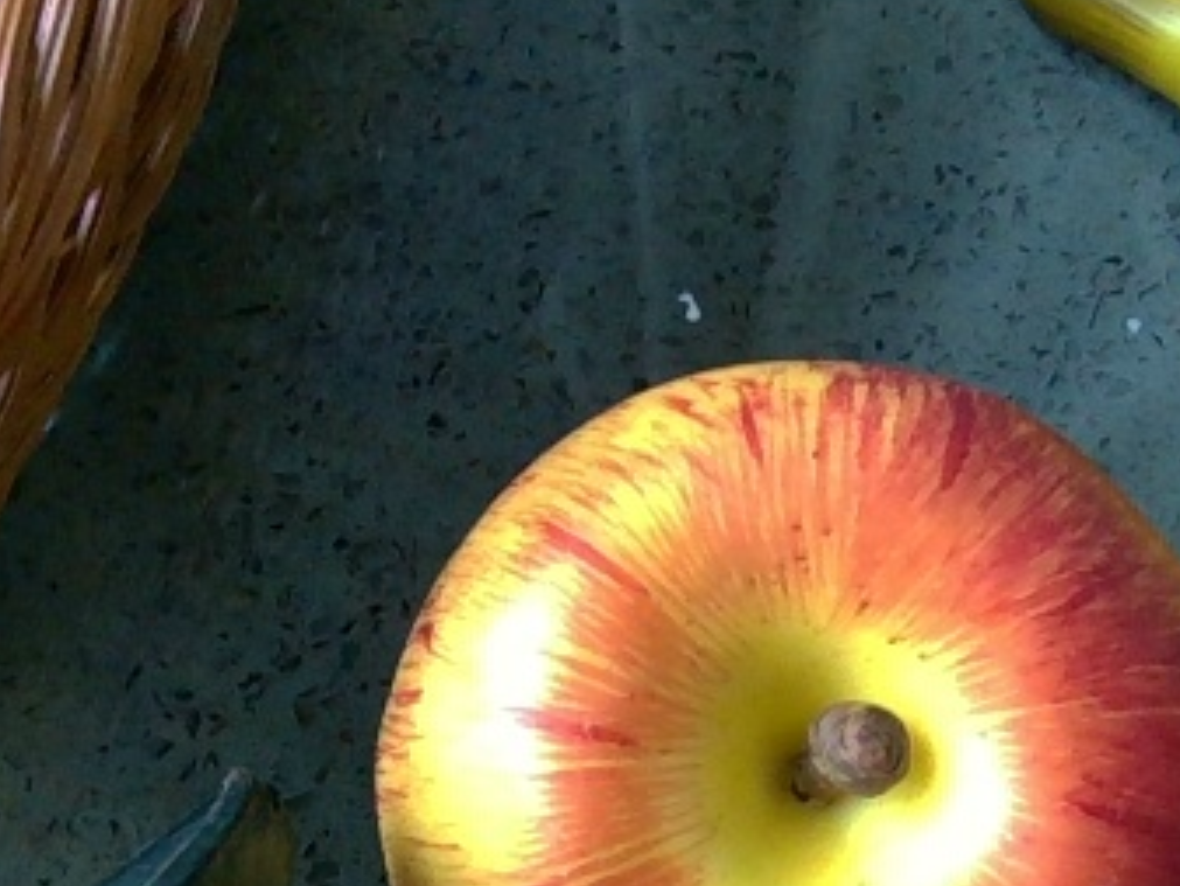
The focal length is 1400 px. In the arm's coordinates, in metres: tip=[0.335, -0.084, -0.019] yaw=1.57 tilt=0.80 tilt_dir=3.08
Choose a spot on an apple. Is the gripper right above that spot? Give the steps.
Apple: pixel (817, 789)
Spot straight below the gripper: (834, 825)
Gap right in the picture ~ 0.000 m
Gap up in the picture ~ 0.003 m
Picture right, in the arm's axes = (cos(yaw), sin(yaw)) = (cos(1.57), sin(1.57)) = (0.001, 1.000)
Picture up, in the arm's axes = (-sin(yaw), cos(yaw)) = (-1.000, 0.001)
Move = gap right * picture right + gap up * picture up = 0.000 * (0.001, 1.000) + 0.003 * (-1.000, 0.001) = (-0.003, 0.000) m
Goal = tip + move = (0.335, -0.084) + (-0.003, 0.000) = (0.332, -0.084) m
Distance to move = sqrt((-0.003)**2 + 0.000**2) = 0.003 m
Lined up (within 0.02 m)? 0.003 < 0.02, so yes
